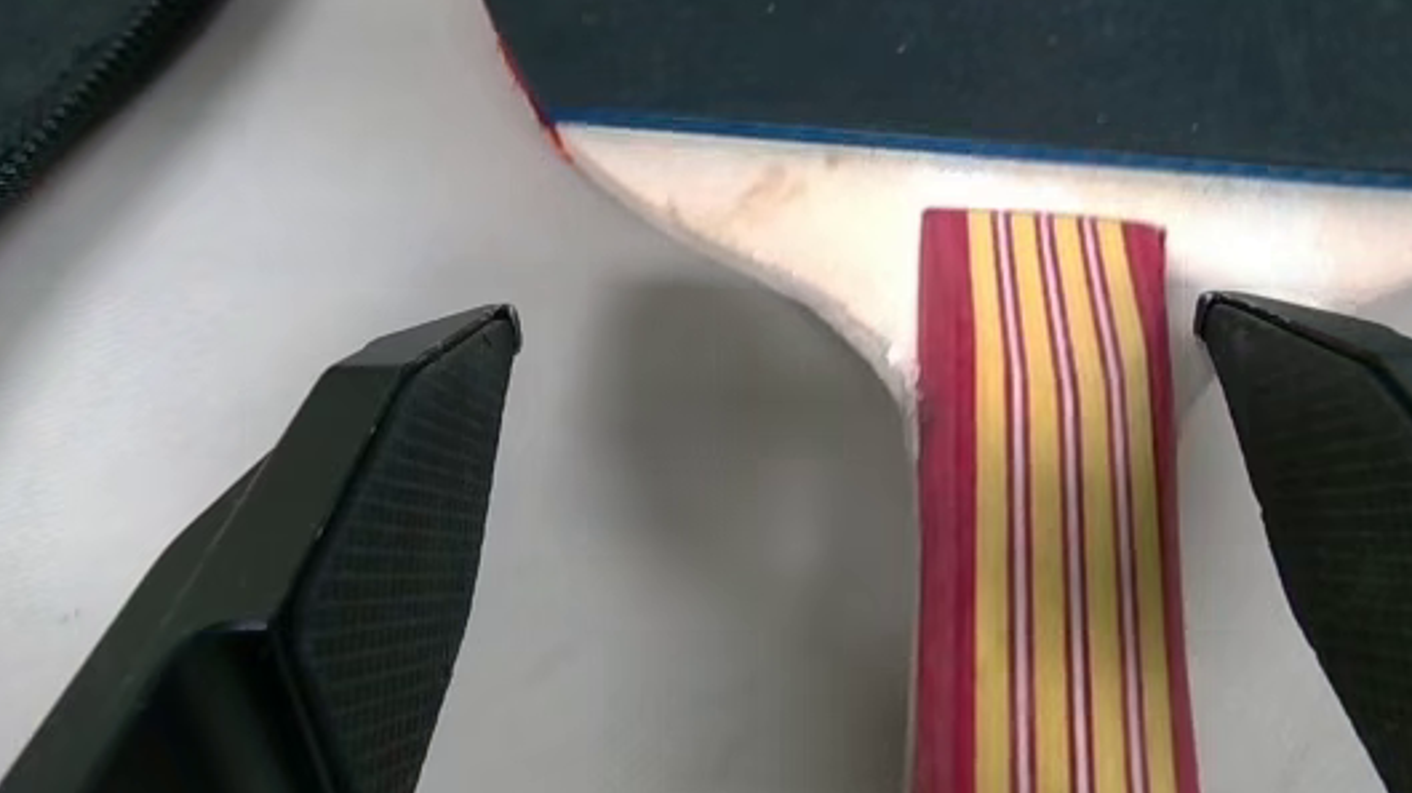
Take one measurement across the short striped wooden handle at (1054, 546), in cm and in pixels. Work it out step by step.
Physical size ≈ 2.3 cm
Opposite edges: (921, 544), (1174, 549)
Apparent size = √((1174 − 921)² + (549 − 544)²) = 253 px
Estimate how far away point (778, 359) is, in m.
0.12
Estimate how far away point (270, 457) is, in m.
0.07
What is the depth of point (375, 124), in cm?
13.8
